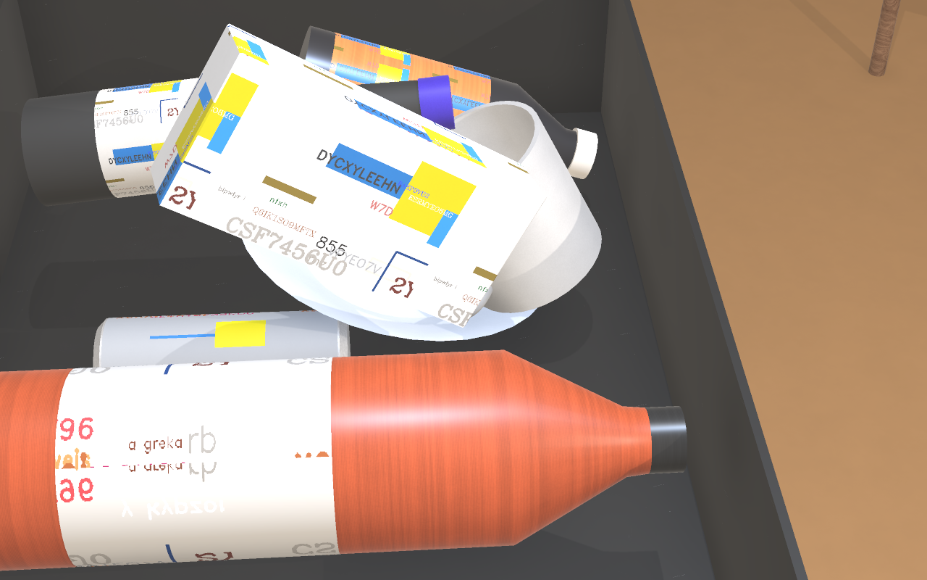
Tell me whether the bottle at [306, 457] is closer to the camera than point [750, 196].
A. No B. Yes
Answer: B. Yes
Tell me whether point [43, 298] is closer to the camera than point [234, 27].
A. Yes B. No
Answer: B. No
Tell me whether the box at [342, 180] is closer to the camera than point [258, 257].
A. No B. Yes
Answer: B. Yes
Tell me whether point [404, 542] is closer to the camera than point [335, 48].
A. Yes B. No
Answer: A. Yes
Where along the depth axis is point [111, 552], counting from the camera?
A. 30 centimetres B. 62 centimetres
Answer: B. 62 centimetres
What's the distance between the bottle at [306, 457] and the box at [342, 180]?
A. 14 centimetres B. 7 centimetres C. 55 centimetres D. 28 centimetres
Answer: A. 14 centimetres
how far is point [750, 196] from point [404, 542] in real life
A. 84 centimetres B. 168 centimetres
Answer: B. 168 centimetres
